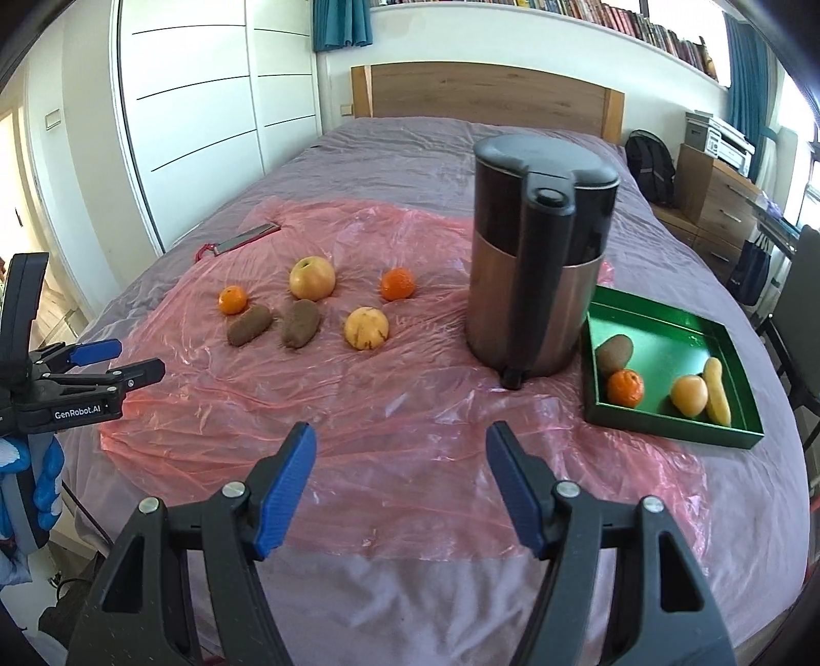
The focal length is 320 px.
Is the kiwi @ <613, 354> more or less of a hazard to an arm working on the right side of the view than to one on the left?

more

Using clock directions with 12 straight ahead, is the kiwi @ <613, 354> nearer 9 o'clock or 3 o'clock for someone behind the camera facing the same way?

3 o'clock

